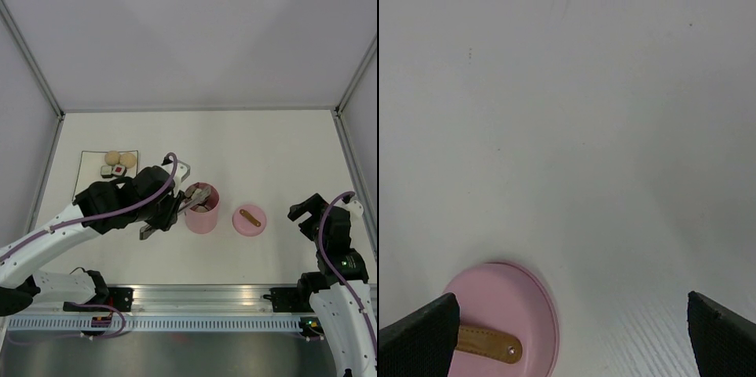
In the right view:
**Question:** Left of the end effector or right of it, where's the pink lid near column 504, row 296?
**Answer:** Left.

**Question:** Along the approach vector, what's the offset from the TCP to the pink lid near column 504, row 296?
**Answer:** 7.2 cm.

